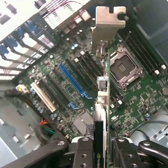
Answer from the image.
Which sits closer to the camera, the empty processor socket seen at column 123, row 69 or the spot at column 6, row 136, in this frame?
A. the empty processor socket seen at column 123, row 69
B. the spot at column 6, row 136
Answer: B
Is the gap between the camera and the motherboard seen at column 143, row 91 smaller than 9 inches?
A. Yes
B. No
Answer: B
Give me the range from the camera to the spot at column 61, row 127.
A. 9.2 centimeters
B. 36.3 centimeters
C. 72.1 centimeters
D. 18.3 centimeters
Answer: B
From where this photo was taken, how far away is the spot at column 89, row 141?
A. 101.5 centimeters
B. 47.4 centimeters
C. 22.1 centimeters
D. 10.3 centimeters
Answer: D
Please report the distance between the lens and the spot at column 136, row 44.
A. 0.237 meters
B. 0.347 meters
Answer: B
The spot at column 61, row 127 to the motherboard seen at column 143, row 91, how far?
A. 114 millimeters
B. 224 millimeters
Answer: B
